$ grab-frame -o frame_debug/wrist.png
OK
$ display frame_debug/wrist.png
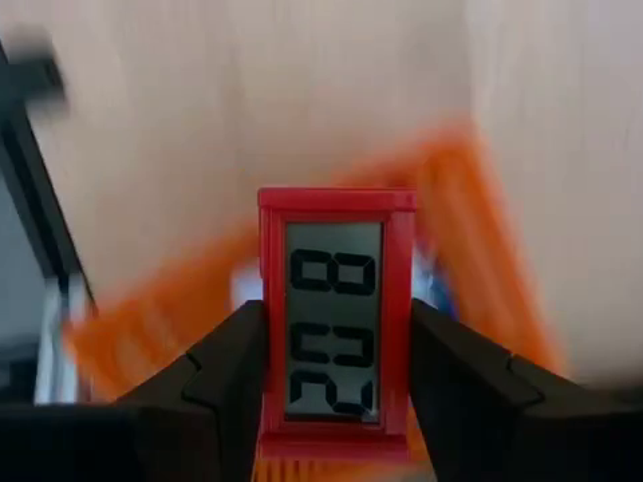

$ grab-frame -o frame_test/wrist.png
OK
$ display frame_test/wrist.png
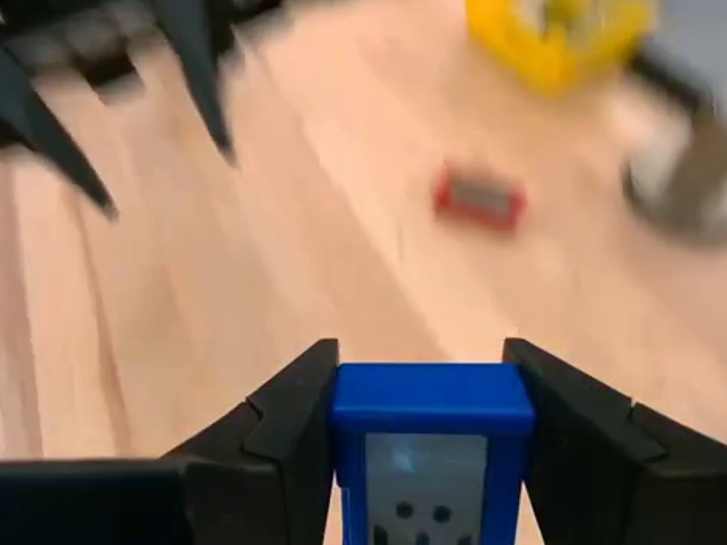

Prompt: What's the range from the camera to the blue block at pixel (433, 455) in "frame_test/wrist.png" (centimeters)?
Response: Approximately 8.5 cm.

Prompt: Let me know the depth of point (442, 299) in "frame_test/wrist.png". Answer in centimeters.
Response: Approximately 33.6 cm.

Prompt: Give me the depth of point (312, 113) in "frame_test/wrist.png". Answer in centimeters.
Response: Approximately 45.0 cm.

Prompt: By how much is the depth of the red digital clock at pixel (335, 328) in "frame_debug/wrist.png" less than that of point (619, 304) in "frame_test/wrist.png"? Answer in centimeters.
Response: 23.6 cm.

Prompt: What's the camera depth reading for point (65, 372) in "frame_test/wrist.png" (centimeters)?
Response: Approximately 31.6 cm.

